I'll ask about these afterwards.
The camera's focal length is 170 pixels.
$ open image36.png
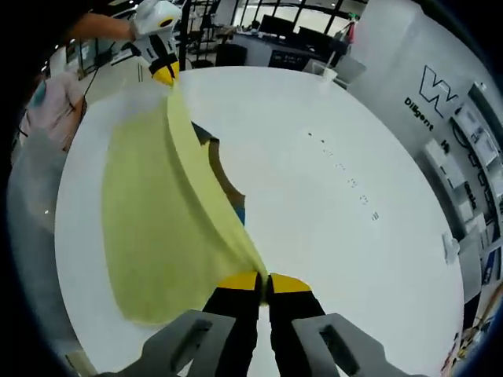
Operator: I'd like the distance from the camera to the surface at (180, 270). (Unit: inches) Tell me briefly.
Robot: Depth: 5.6 inches.
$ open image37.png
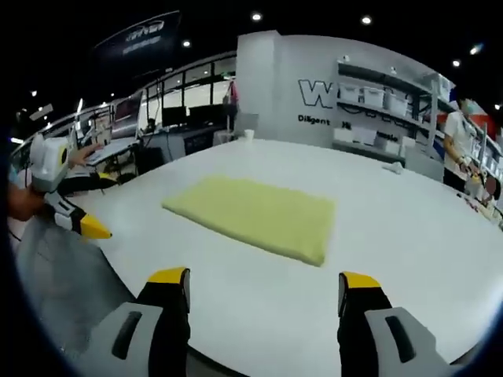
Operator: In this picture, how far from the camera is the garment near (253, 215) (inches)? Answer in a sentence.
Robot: It's roughly 13.2 inches from the lens.
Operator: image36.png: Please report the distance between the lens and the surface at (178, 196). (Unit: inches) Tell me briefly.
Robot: 7.1 inches, roughly.
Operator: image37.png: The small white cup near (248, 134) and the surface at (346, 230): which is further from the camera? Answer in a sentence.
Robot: The small white cup near (248, 134) sits farther back.
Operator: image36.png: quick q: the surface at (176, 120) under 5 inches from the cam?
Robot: no
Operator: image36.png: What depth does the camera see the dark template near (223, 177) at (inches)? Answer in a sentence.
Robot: I'd say 9.3 inches.
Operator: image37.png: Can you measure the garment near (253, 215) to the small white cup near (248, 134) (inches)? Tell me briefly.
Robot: Approximately 34.0 inches.
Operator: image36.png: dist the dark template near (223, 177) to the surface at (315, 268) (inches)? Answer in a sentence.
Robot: The distance is about 7.1 inches.
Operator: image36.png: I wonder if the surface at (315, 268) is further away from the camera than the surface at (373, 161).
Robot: no
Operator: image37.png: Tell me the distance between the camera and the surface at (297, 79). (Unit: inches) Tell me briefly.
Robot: Estimated at 86.1 inches.
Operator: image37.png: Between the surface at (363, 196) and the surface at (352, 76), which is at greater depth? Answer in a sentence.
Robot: My answer is the surface at (352, 76).
